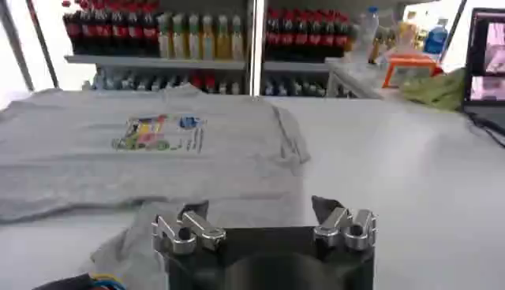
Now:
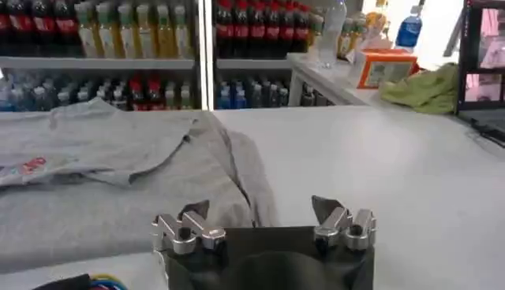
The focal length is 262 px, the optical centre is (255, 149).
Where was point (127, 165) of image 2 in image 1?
[213, 123]
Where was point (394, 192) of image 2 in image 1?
[386, 150]
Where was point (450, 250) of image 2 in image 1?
[412, 178]
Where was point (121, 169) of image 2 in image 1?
[210, 125]
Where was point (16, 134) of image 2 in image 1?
[144, 103]
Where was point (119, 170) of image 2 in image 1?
[209, 125]
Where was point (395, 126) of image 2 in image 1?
[404, 114]
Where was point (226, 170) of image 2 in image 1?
[274, 130]
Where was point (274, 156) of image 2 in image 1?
[307, 125]
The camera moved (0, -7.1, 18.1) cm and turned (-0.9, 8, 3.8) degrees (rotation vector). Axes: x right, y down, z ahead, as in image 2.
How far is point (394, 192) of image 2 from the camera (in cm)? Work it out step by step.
In image 1: (386, 150)
Lens distortion: small
Corrected for the turn = (386, 150) rotated by (0.9, -8, -3.8) degrees = (343, 139)
Parallax in y = 139 - 192 = -53 px
Pixels from centre = 139 - 149 = -10 px
Depth = (focal length · move down - pixels from centre · move ahead) / parallax = (262 · (-7.1) - (-10) · 18.1) / (-53) = (-1860.2 - (-181)) / (-53) = -1679.2 / (-53) = 31.7 cm
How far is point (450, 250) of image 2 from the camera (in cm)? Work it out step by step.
In image 1: (412, 178)
Lens distortion: small
Corrected for the turn = (412, 178) rotated by (0.9, -8, -3.8) degrees = (367, 163)
Parallax in y = 163 - 250 = -87 px
Pixels from centre = 163 - 149 = 14 px
Depth = (focal length · move down - pixels from centre · move ahead) / parallax = (262 · (-7.1) - 14 · 18.1) / (-87) = (-1860.2 - 253.4) / (-87) = -2113.6 / (-87) = 24.3 cm
